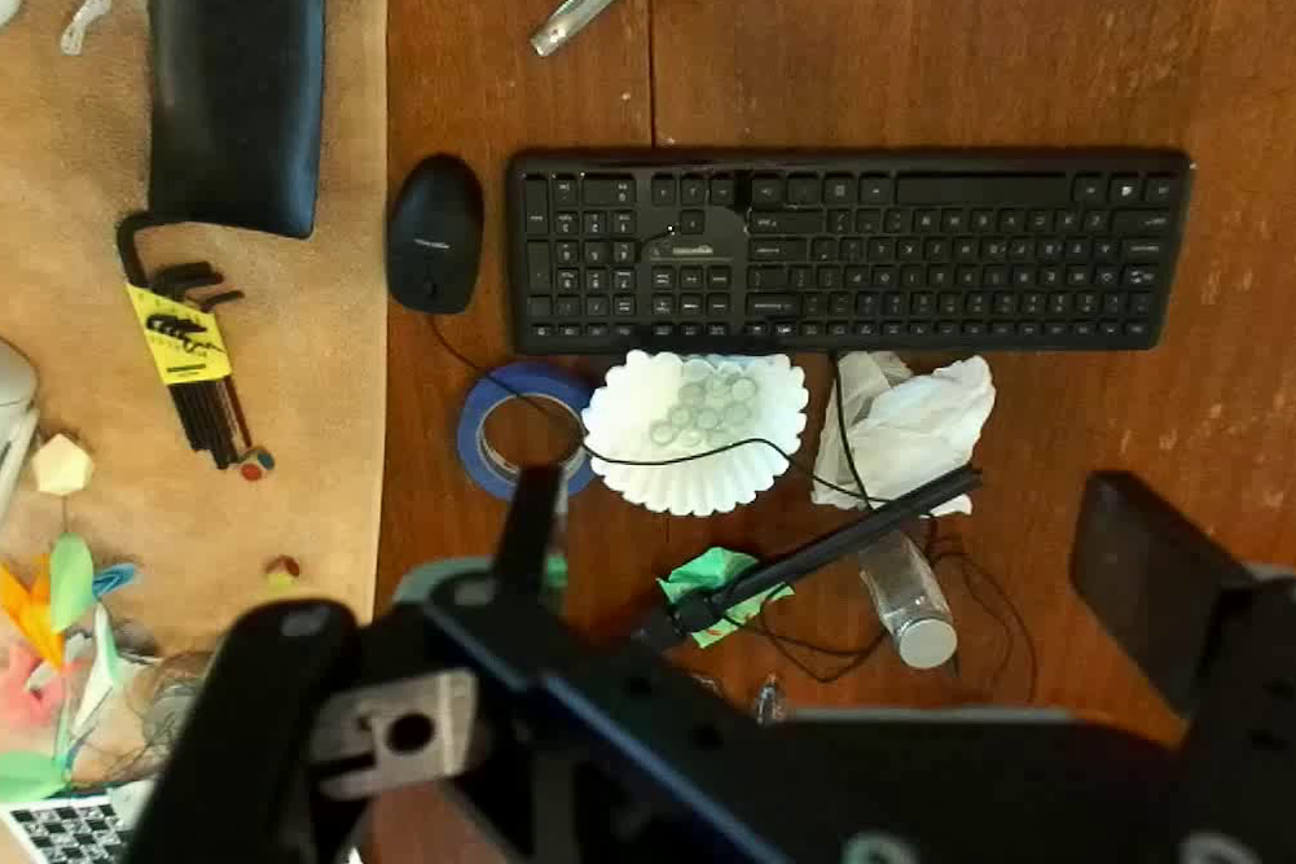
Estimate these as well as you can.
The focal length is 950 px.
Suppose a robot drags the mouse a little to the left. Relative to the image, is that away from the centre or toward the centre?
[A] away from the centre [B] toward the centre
[A] away from the centre
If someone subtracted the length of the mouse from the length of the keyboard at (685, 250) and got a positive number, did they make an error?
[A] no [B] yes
[A] no
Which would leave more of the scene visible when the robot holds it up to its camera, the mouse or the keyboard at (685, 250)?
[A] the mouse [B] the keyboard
[A] the mouse
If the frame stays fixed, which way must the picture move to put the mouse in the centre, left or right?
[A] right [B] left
[A] right
